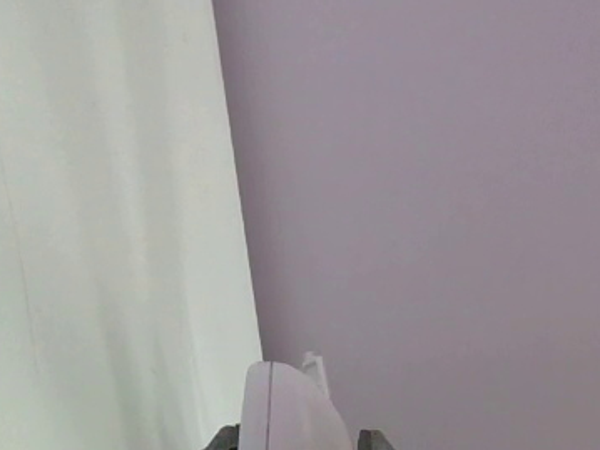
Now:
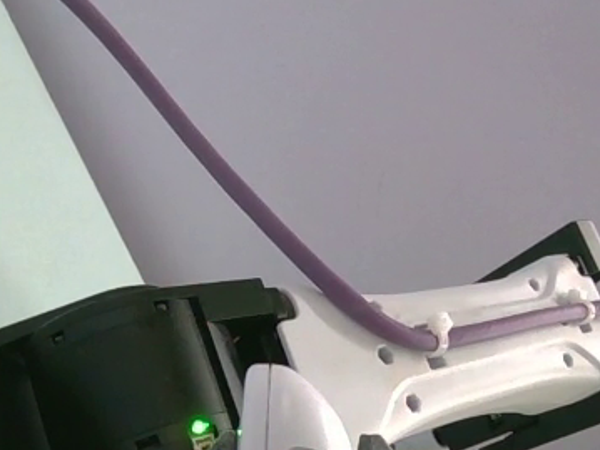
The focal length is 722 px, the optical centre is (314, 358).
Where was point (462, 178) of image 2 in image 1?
out of view
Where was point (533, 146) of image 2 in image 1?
out of view
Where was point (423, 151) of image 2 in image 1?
[573, 247]
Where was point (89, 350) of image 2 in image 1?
moved
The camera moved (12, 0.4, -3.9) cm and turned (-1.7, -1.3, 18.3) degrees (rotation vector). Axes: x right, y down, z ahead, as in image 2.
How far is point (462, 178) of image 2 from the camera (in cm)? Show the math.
Match in image 1: out of view, so can't triangulate
Estimated depth ~ 80.3 cm
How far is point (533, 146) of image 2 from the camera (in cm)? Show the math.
Match in image 1: out of view, so can't triangulate
Estimated depth ~ 78.3 cm
